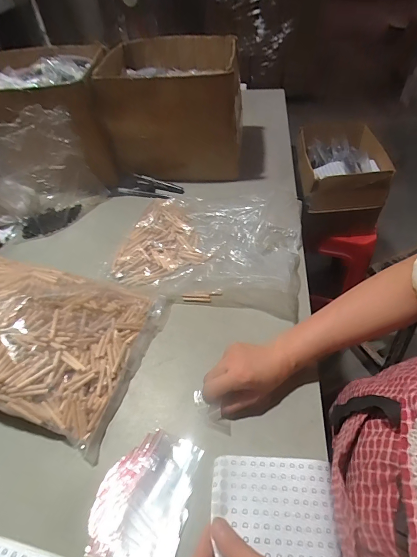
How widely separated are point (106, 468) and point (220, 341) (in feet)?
0.775

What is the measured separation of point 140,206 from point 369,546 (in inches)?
27.99

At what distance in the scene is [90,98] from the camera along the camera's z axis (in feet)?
2.331

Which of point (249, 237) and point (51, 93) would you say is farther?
point (51, 93)

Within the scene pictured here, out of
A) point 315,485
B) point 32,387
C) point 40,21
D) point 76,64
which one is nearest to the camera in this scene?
point 315,485

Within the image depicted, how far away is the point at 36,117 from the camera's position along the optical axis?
0.669 metres

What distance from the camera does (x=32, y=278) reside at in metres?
0.514

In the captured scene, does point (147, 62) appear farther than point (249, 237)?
Yes

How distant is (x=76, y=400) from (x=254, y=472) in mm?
245

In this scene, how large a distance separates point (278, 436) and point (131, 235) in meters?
0.479

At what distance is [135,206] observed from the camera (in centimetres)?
75.8

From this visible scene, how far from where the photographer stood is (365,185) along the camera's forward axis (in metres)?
0.948

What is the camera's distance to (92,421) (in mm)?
420

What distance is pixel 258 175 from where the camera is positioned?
0.833 meters

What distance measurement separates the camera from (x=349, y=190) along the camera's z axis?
95.6cm

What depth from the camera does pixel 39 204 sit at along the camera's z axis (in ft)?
2.620

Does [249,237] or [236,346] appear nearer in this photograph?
[236,346]

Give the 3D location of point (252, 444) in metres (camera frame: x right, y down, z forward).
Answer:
(0.058, 0.220, 0.417)

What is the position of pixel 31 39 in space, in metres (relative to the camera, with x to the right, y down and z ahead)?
(-0.889, -1.202, 1.584)

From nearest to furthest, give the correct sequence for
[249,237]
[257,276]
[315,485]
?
1. [315,485]
2. [257,276]
3. [249,237]

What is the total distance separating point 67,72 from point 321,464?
39.08 inches

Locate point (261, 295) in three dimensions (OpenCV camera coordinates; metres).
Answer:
(0.094, 0.030, 0.555)
